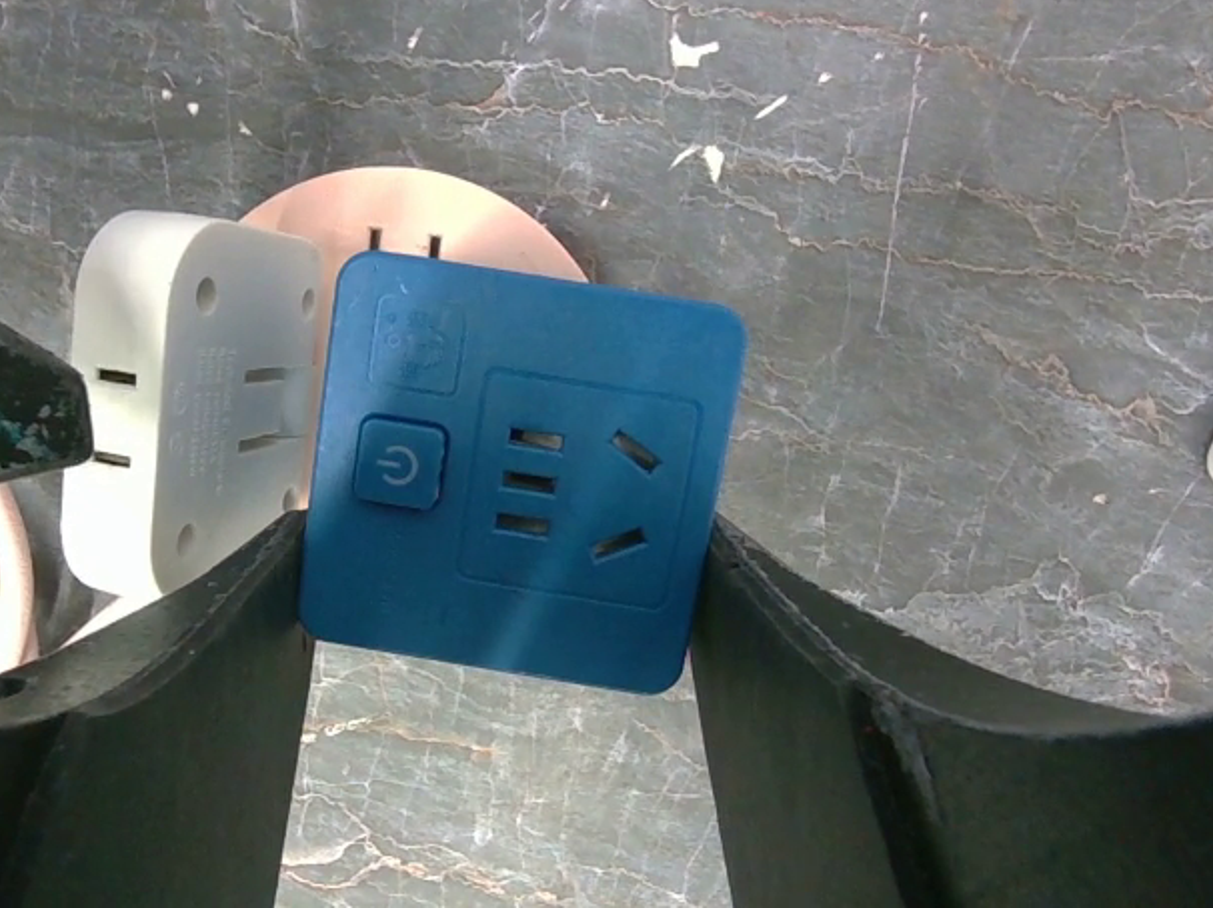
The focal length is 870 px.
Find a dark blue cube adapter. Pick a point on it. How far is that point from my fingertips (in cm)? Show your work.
Where the fingertips would meet: at (502, 528), depth: about 15.0 cm
Dark blue cube adapter: at (531, 393), depth: about 12.3 cm
Forward = object depth - fingertip depth = 12.3 - 15.0 = -2.7 cm
Right of the fingertips: about 0.4 cm
Down from the fingertips: about -2.2 cm
Straight-line distance = sqrt(forward^2 + right^2 + down^2) = sqrt((-2.7)^2 + 0.4^2 + (-2.2)^2) = 3.5 cm
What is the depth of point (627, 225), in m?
0.20
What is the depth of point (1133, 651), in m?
0.21
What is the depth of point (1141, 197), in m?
0.19
